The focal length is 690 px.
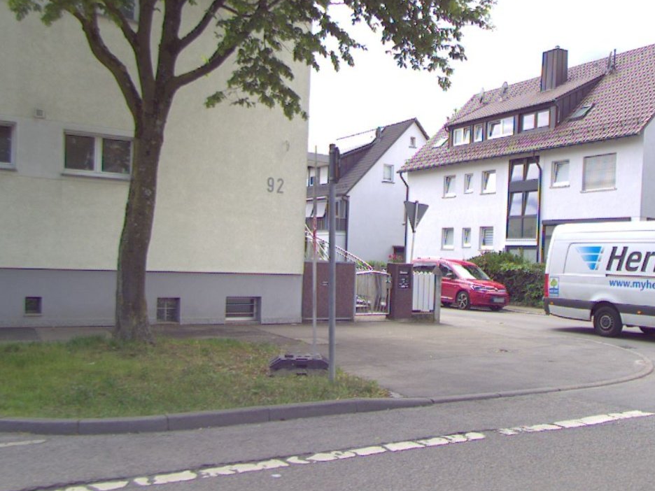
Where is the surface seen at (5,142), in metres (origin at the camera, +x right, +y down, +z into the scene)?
(-5.62, -1.73, 12.50)

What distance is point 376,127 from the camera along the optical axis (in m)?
51.4

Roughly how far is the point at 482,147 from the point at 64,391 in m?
29.7

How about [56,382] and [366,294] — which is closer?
[56,382]

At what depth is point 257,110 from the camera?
14.5 meters

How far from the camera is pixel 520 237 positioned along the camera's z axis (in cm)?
3230

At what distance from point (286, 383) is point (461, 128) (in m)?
32.0

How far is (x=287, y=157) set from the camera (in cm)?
1476

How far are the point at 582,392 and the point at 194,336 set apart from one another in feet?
18.5

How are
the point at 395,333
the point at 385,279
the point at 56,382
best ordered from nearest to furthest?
the point at 56,382 → the point at 395,333 → the point at 385,279

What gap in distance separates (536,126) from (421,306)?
18.3 metres

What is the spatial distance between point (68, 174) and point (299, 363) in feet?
21.0

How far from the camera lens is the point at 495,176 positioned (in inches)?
1342

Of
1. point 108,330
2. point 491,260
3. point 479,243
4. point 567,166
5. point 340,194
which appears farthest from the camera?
point 340,194

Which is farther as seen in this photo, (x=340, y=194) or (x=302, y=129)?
(x=340, y=194)

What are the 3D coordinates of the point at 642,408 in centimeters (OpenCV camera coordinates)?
(343, 170, 727)

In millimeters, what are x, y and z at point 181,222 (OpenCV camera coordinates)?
(-2838, -429, 13668)

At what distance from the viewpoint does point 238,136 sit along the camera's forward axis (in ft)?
46.5

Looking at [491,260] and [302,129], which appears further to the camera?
[491,260]

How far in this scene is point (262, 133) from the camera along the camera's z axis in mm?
14481

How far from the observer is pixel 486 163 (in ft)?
114

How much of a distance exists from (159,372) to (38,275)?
211 inches

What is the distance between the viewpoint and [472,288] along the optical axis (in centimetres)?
2398
